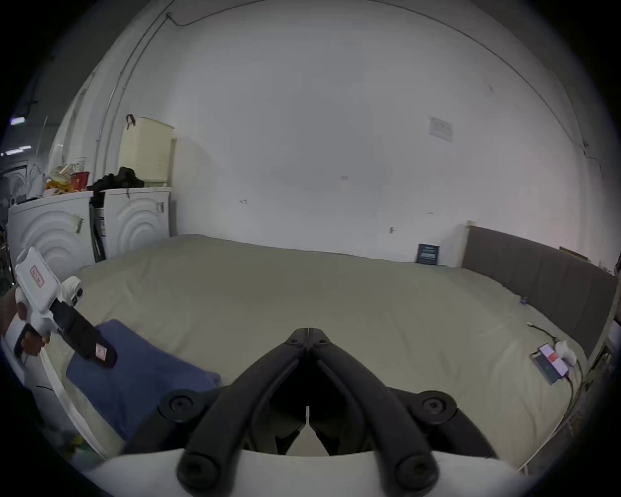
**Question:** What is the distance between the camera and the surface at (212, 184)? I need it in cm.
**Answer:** Around 113.1 cm

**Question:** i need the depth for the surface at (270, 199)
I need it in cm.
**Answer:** Around 112.3 cm

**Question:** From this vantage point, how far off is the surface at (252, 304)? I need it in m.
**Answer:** Around 0.455 m

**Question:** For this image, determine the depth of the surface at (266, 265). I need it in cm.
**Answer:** Around 75.6 cm

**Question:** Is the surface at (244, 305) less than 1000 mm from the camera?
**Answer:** Yes

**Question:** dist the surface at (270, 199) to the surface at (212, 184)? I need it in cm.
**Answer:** Around 46.0 cm

